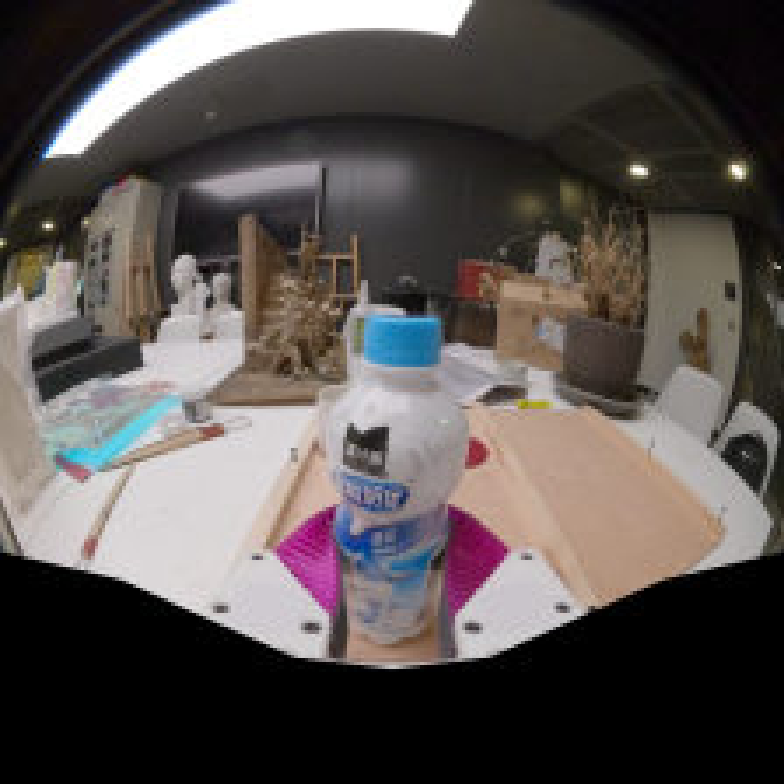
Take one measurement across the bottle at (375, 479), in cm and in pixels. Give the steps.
True span ≈ 4.4 cm
Endpoints: (330, 479), (460, 479)
Apparent span = 460 - 330 = 130 px
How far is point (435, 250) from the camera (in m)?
2.410
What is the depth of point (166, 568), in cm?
17.6
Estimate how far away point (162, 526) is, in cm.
22.3
